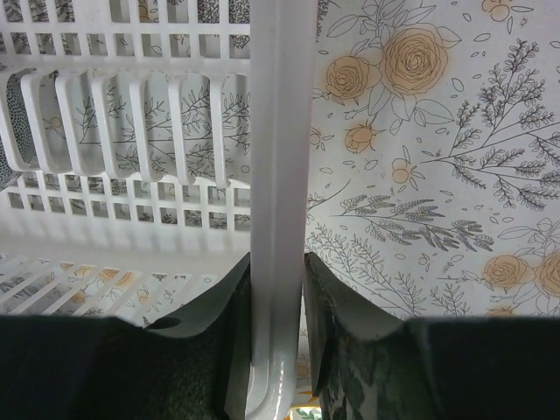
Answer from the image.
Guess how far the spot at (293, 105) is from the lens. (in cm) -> Approx. 9.6 centimeters
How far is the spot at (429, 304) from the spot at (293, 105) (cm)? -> Approx. 22.5 centimeters
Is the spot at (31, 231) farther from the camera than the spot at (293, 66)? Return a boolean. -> True
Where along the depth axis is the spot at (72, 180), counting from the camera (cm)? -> Approx. 27.7 centimeters
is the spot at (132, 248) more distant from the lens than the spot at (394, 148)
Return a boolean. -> True
